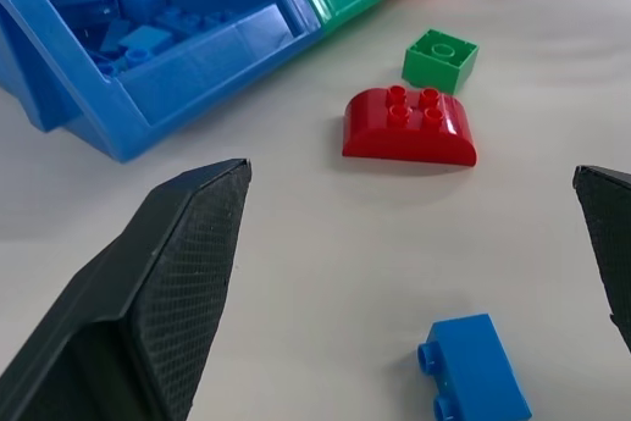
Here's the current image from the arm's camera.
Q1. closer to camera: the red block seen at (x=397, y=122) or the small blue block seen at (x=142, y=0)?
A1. the red block

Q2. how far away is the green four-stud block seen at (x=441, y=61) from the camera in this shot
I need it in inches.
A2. 10.2 in

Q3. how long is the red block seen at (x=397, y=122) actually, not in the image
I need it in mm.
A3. 59 mm

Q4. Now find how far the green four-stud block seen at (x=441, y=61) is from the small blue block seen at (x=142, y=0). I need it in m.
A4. 0.170 m

